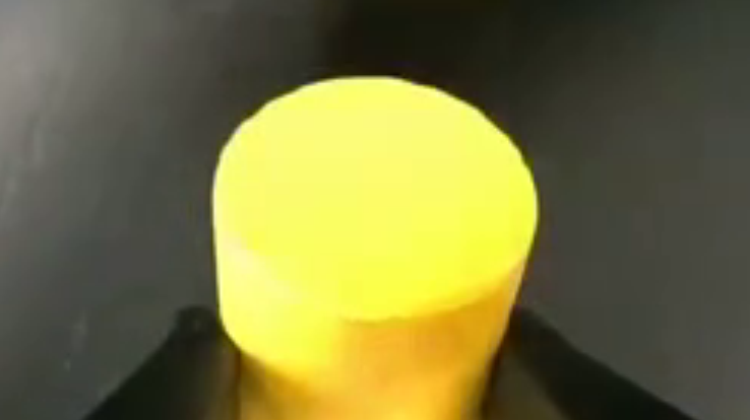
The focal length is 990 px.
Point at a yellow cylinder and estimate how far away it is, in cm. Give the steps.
Location: (376, 187)
Opposite edges: (236, 340), (498, 340)
Size in the image = 498 − 236 = 262 px
Real size ≈ 2.4 cm
Distance = focal length × real size / size in the image = 990 × 2.4 / 262 = 9.1 cm
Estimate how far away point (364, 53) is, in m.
0.11
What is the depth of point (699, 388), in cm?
12.7
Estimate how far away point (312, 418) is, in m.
0.09
